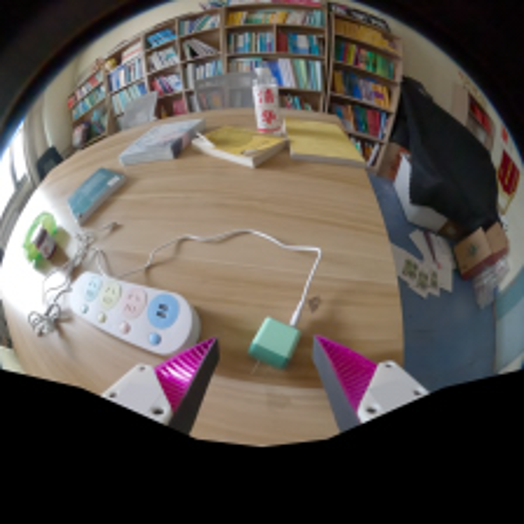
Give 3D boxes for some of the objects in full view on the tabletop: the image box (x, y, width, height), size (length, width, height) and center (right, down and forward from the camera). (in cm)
1. teal box: [248, 318, 51, 49], [4.2, 4.1, 3.1], [1.3, 8.5, 19.7] cm

